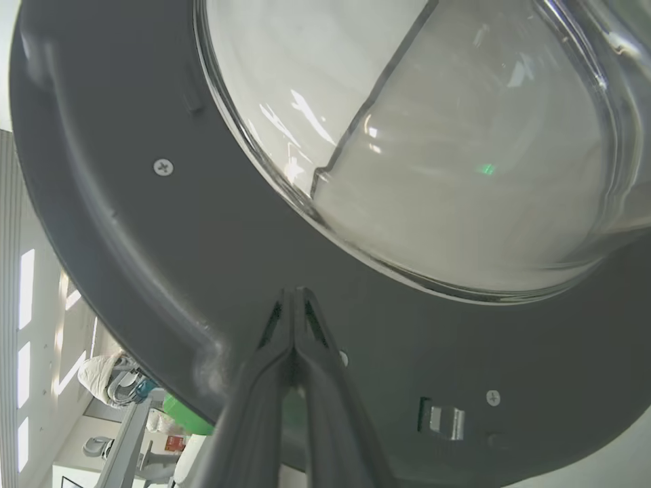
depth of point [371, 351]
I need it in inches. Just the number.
5.6
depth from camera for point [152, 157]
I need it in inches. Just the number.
4.9
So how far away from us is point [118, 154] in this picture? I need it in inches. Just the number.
4.8
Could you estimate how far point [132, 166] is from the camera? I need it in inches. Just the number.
4.8
